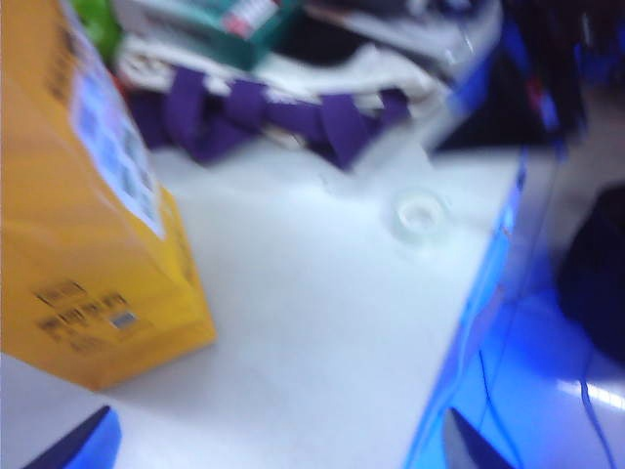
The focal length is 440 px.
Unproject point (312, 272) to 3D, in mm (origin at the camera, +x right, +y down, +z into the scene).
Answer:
(-7, 29, 358)

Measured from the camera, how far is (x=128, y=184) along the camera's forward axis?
217 millimetres

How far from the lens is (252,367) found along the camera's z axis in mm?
318

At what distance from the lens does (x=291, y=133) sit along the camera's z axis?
41.1cm

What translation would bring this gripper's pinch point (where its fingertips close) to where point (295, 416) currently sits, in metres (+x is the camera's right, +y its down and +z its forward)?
(-0.008, 0.083, 0.202)

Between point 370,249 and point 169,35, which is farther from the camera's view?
point 169,35

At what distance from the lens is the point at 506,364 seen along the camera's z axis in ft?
3.455

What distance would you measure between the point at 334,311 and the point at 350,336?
0.076ft

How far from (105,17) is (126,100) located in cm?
7.6

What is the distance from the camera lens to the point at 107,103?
21.8 centimetres

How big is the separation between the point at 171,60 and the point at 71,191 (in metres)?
0.267

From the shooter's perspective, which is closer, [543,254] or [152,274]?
[152,274]

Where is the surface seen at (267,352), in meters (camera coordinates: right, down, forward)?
(-0.039, 0.085, 0.323)

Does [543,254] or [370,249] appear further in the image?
[543,254]

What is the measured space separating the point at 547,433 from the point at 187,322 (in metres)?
0.964

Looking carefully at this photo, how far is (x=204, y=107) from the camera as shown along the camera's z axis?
401mm

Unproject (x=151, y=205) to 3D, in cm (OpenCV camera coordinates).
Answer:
(-9.3, -1.7, 24.6)

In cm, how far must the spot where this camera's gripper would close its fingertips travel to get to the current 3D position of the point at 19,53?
14.0

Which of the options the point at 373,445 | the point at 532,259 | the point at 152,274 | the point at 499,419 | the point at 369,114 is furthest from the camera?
the point at 532,259

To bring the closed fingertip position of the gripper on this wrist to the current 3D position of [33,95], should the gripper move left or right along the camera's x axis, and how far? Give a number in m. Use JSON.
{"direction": "left", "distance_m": 0.086}

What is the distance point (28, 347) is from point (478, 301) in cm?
29.7

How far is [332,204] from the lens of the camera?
0.394 m

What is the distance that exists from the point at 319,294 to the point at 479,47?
33.6 centimetres

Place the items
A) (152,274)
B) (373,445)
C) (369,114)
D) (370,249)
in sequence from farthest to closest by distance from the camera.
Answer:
(369,114) > (370,249) > (373,445) > (152,274)

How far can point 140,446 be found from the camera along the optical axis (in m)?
0.295

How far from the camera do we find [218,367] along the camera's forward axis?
0.320m

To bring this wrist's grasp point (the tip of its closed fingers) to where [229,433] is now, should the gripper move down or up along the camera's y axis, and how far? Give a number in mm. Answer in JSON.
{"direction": "down", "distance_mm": 93}
